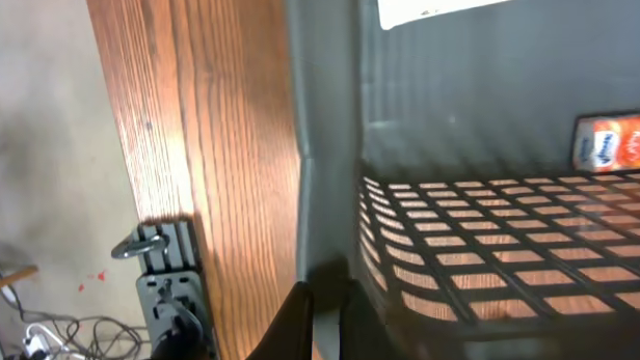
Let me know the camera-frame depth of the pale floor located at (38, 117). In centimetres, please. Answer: It's roughly 108.4 centimetres from the lens.
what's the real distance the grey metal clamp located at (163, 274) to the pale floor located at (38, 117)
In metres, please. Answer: Somewhere around 1.070 metres.
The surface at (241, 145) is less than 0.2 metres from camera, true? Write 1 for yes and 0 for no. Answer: 0
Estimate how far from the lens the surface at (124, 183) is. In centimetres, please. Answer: 113.5 centimetres.
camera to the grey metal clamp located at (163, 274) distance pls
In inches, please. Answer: Around 14.6 inches.
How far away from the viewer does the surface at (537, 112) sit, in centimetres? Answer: The surface at (537, 112) sits about 35.9 centimetres away.
